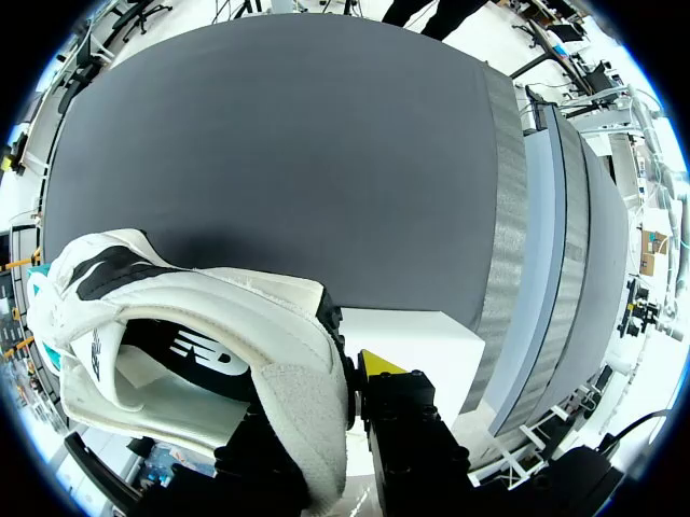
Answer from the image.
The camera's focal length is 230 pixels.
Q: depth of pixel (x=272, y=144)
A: The camera is 0.335 m from pixel (x=272, y=144).
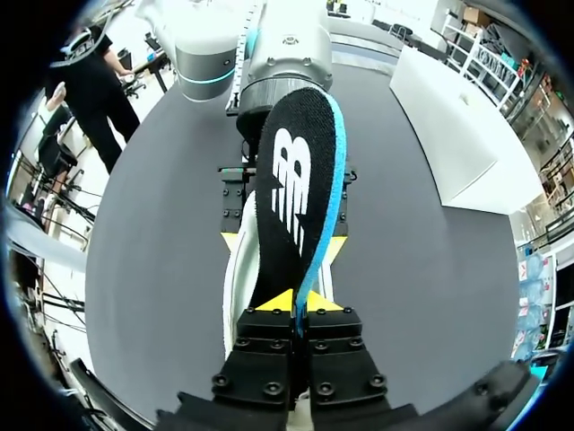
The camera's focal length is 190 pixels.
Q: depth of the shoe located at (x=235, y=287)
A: The camera is 0.128 m from the shoe located at (x=235, y=287).
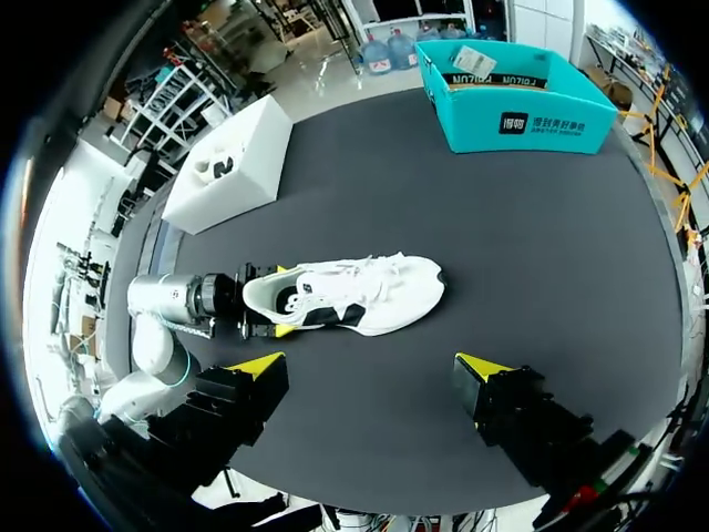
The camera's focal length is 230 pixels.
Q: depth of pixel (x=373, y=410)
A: The camera is 0.324 m from pixel (x=373, y=410).
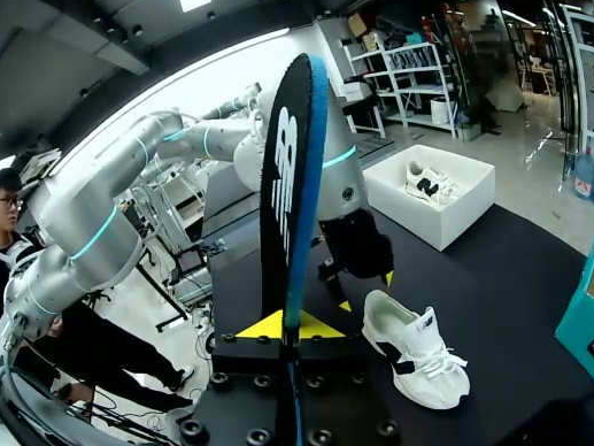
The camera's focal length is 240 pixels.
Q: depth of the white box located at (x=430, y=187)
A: The camera is 0.733 m from the white box located at (x=430, y=187).
